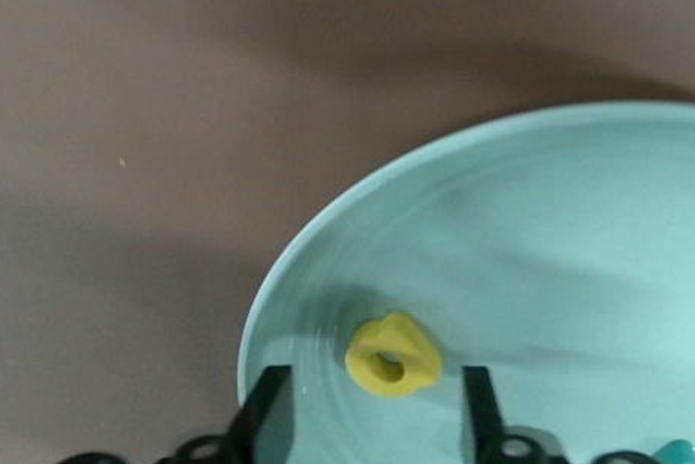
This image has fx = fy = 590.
depth reading for the green plate at (662, 273)	155 millimeters
in-plane offset from the gripper's centerline to the green plate at (662, 273)	76 millimeters right, then 37 millimeters up
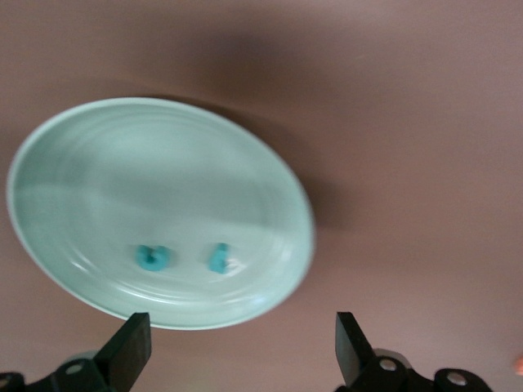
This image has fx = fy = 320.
depth reading for the plate at (124, 185)	215 millimeters
in-plane offset from the gripper's centerline to the plate at (124, 185)	85 millimeters left, then 67 millimeters up
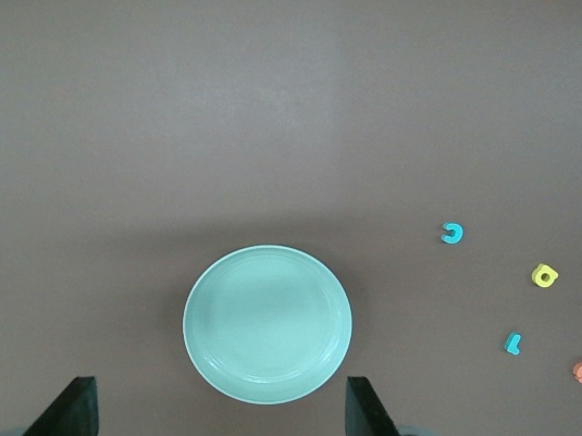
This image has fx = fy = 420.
depth reading for the plate at (269, 316)	512 millimeters
